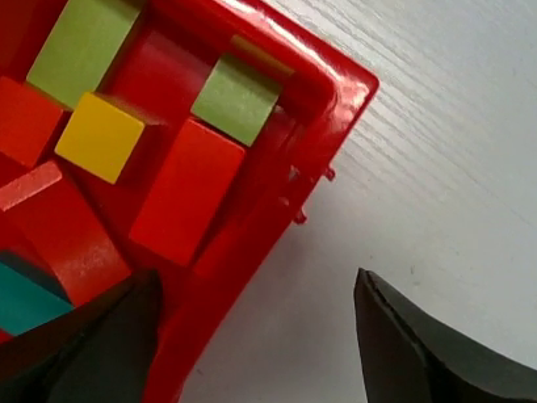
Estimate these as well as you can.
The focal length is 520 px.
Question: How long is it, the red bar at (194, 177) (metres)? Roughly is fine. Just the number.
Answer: 0.05

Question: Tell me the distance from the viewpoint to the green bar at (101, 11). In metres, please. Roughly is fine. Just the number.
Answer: 0.18

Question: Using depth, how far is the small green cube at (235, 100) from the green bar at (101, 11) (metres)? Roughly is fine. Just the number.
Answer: 0.06

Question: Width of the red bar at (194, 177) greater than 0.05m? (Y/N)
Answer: N

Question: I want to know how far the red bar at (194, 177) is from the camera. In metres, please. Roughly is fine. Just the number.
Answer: 0.18

